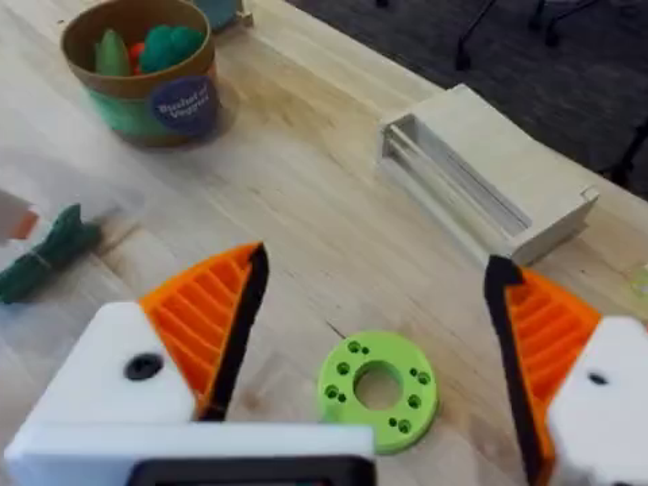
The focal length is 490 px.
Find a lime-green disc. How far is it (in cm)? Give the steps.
Position in the image: (370, 350)
Endpoints: (328, 356), (431, 420)
Apparent span = √((431 - 328)² + (420 - 356)²) = 121 px
Physical span ≈ 8.8 cm
Depth = focal length · physical span / apparent span = 490 · 8.8 / 121 = 35.6 cm
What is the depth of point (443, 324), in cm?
41.4
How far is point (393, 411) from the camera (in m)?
0.35
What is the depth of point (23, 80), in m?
0.57
